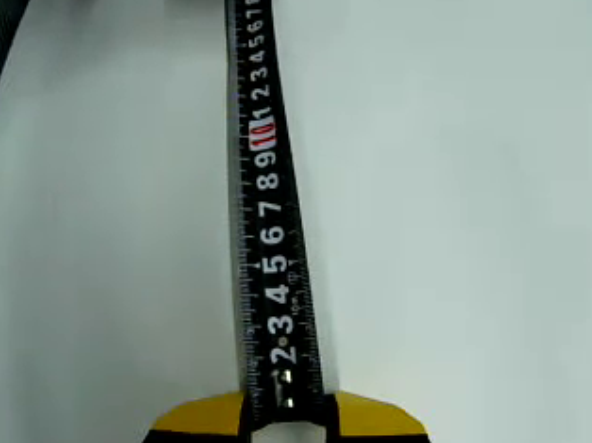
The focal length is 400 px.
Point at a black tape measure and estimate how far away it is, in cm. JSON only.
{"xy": [281, 366], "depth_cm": 11.0}
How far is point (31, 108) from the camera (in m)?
0.172
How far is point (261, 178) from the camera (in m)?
0.131
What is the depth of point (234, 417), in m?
0.087
